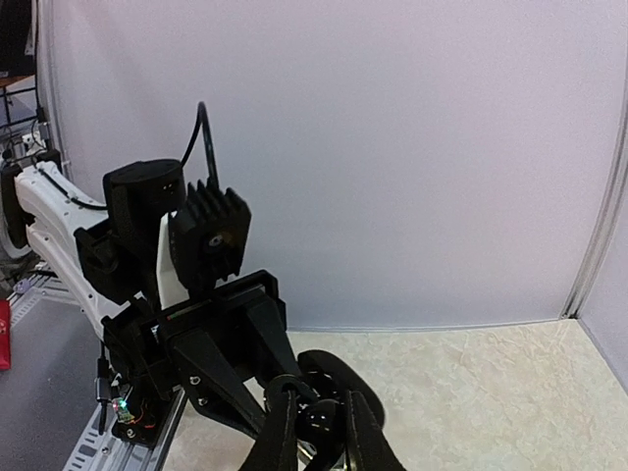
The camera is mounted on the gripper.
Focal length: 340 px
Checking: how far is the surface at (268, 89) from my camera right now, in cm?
44

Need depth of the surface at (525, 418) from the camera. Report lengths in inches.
14

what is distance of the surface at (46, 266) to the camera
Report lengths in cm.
71

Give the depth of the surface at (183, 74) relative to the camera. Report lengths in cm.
43

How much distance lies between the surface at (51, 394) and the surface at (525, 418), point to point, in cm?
72

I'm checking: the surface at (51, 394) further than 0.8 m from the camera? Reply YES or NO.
NO

